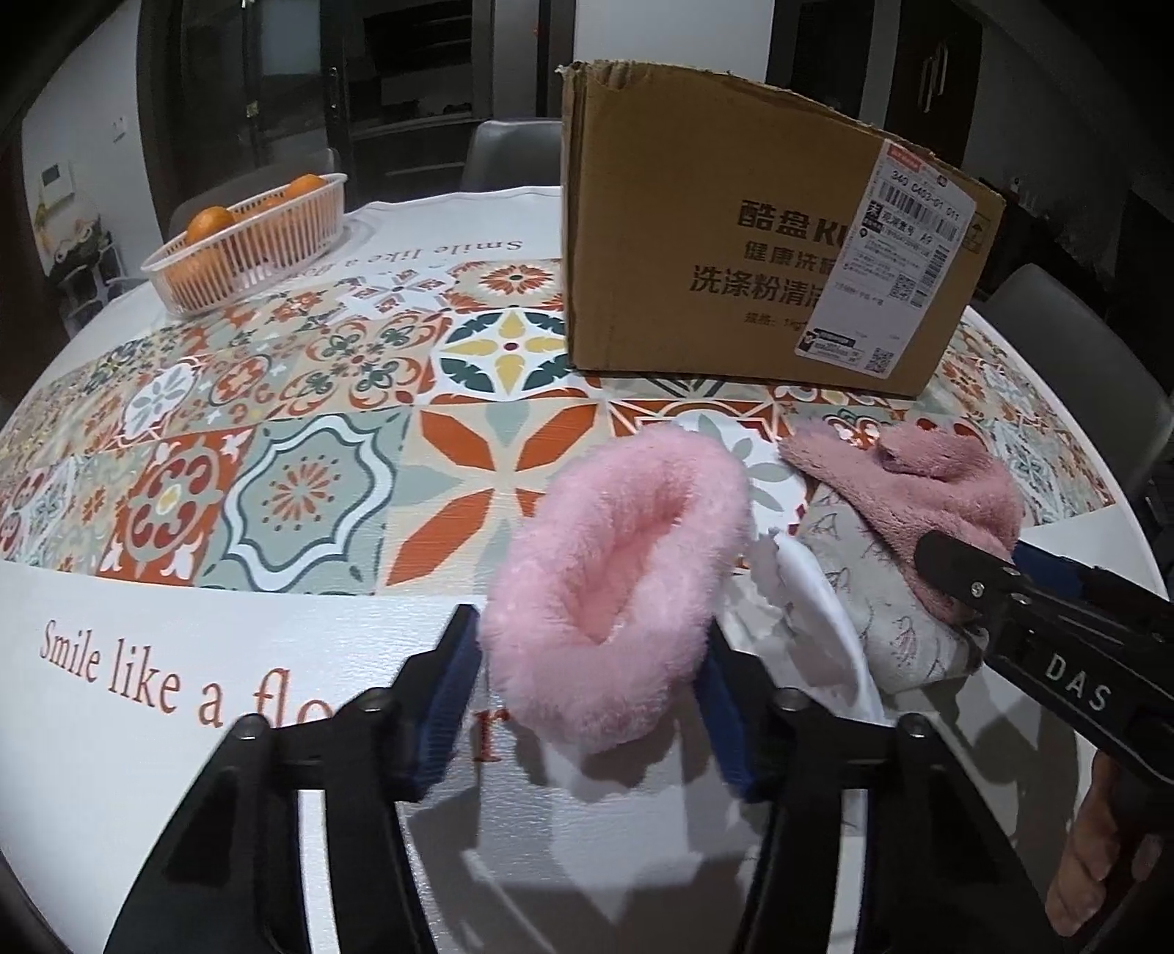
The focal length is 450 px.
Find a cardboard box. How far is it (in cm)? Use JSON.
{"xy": [719, 210], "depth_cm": 14.7}
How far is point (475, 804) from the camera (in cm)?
10.0
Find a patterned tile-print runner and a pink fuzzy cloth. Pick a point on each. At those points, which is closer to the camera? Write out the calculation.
Patterned tile-print runner: pixel (307, 442), depth ≈ 18.3 cm
Pink fuzzy cloth: pixel (601, 601), depth ≈ 10.0 cm
Depths: 10.0 < 18.3
Closer to the camera: pink fuzzy cloth
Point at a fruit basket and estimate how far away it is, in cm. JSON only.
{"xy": [275, 233], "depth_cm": 28.8}
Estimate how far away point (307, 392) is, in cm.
20.6
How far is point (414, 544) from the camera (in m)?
0.152
